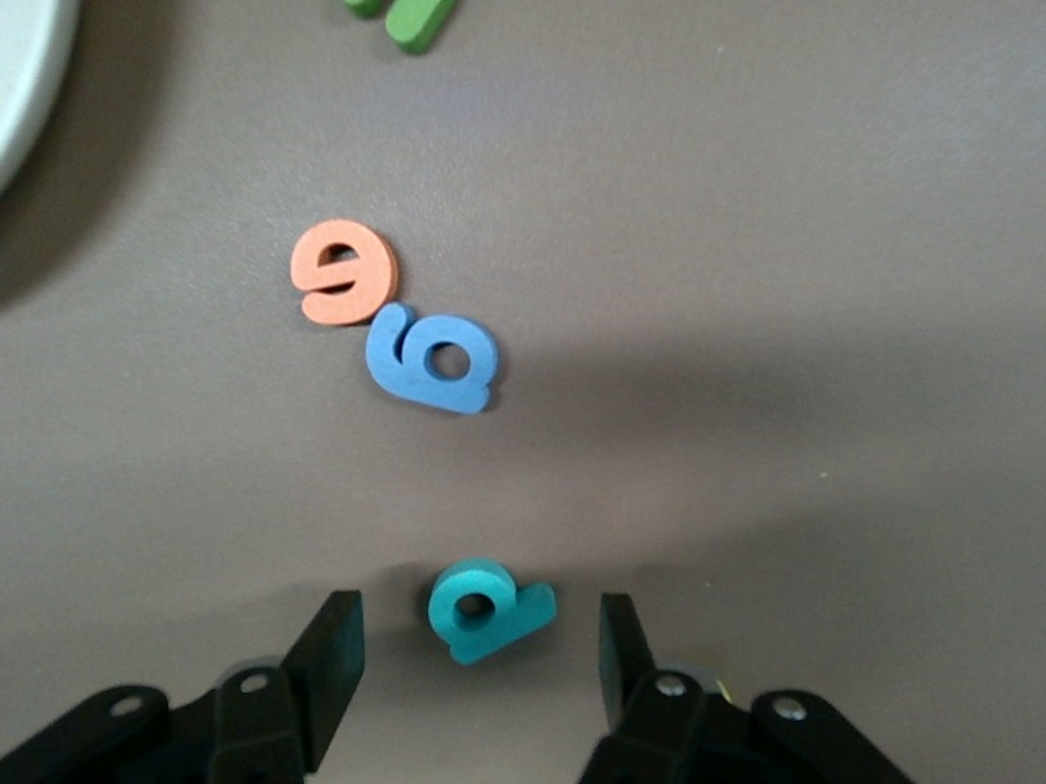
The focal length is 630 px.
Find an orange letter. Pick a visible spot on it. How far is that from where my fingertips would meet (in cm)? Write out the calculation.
Where the fingertips would meet: pixel (485, 624), depth ≈ 16.4 cm
Orange letter: pixel (345, 273), depth ≈ 15.9 cm
Ahead = object depth − fingertip depth = 15.9 − 16.4 = -0.5 cm
Right of the fingertips ≈ -3.5 cm
Down from the fingertips ≈ -9.0 cm
Total distance = √(ahead² + right² + down²) = √((-0.5)² + (-3.5)² + (-9.0)²) = 9.7 cm
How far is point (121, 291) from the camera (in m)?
0.168
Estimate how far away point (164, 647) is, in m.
0.181
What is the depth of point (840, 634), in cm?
17.8
